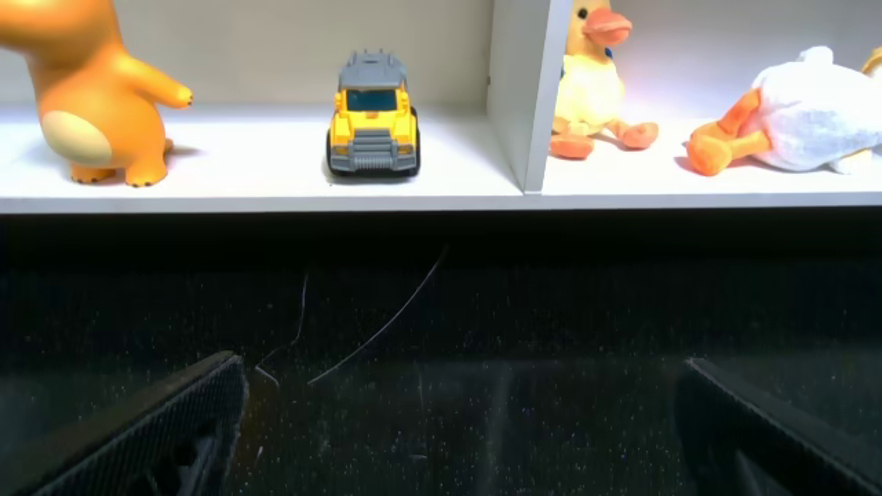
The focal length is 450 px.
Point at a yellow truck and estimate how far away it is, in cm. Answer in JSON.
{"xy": [372, 146], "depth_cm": 28.2}
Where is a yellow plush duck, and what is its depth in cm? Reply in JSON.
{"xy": [593, 88], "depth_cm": 33.6}
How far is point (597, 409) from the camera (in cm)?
27.1
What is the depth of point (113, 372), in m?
0.29
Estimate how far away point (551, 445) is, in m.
0.25
